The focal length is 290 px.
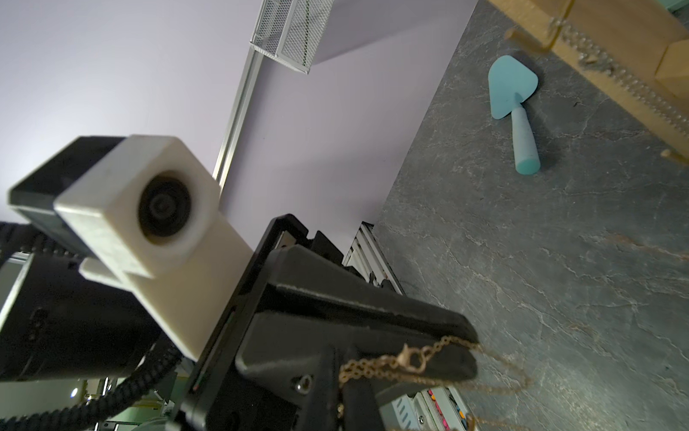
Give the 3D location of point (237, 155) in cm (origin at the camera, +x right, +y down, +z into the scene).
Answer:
(-24.4, -12.9, 64.3)

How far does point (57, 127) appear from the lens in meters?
0.545

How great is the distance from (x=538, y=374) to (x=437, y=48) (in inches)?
23.79

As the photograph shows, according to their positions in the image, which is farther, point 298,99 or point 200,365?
point 298,99

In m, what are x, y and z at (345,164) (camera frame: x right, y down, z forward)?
(0.002, -0.118, 0.706)

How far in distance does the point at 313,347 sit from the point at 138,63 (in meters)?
0.658

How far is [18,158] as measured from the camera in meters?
0.551

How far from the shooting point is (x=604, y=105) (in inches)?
12.37

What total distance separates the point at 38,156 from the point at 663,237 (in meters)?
0.945

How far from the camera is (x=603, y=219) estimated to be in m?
0.291

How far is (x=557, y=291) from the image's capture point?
0.314 m

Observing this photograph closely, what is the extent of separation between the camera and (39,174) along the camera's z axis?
3.25 inches

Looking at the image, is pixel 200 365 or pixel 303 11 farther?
pixel 303 11

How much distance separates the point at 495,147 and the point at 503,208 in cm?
9.6

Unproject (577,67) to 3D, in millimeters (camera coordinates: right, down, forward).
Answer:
(77, -46, 95)

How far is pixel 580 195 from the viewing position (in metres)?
0.317

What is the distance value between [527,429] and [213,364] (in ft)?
1.123

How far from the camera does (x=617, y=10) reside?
112 millimetres

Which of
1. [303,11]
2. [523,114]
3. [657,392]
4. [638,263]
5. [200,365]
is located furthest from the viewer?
[303,11]

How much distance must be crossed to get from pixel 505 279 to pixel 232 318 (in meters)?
0.355

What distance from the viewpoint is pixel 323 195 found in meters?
0.725

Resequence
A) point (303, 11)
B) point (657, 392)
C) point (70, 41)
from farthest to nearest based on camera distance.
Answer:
point (70, 41), point (303, 11), point (657, 392)

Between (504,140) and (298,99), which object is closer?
(504,140)
